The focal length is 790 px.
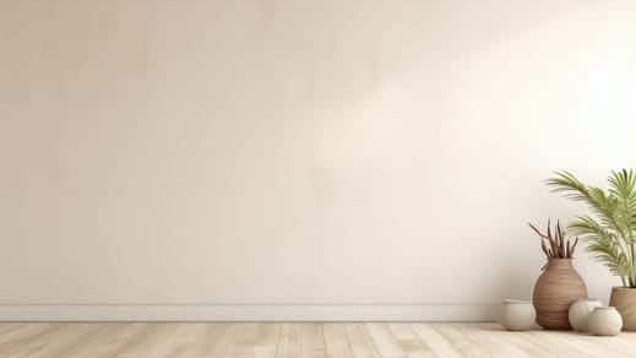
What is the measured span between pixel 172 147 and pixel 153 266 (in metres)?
0.75

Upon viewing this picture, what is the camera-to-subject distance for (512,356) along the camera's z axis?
3706 millimetres

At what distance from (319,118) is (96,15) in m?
1.56

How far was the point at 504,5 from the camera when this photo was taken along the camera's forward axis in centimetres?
502

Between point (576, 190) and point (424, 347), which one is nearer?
point (424, 347)

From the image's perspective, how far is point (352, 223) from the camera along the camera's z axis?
4936 mm

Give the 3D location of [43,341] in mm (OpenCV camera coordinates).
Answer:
(-1446, 855, 4101)

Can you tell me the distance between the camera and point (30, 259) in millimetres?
4899

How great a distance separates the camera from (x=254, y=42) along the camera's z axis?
4.97 m

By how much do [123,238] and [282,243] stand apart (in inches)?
39.4

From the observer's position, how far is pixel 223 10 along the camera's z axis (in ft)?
16.3

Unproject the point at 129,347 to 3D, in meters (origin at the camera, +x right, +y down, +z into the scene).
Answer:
(-0.95, 0.84, 3.91)

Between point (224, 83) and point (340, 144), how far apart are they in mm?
819

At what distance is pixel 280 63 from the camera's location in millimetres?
4968

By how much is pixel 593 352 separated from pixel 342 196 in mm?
1787

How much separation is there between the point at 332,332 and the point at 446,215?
1.11m

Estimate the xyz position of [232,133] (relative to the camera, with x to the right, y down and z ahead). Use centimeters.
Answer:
(-54, -29, 494)

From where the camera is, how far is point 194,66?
4.95 meters

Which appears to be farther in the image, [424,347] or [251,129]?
[251,129]

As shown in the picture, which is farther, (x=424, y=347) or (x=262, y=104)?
(x=262, y=104)

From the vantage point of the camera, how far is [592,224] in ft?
15.6
